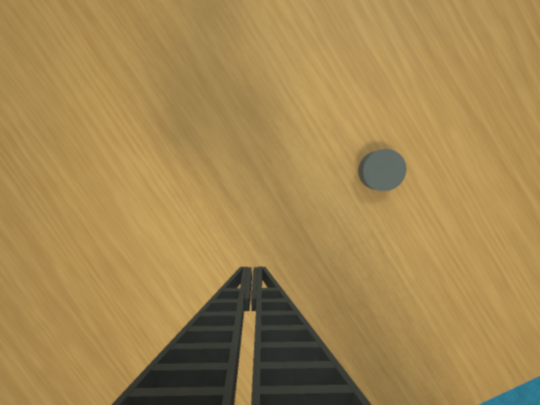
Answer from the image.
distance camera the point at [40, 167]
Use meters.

The depth is 0.248 m.

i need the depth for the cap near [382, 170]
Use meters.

0.211 m or so.

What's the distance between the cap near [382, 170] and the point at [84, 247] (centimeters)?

It comes to 29.7 cm.

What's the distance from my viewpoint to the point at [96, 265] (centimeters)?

It's roughly 25.8 cm from the lens.

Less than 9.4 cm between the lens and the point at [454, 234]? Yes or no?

no

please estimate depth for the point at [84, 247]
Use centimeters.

The point at [84, 247] sits about 25.6 cm away.

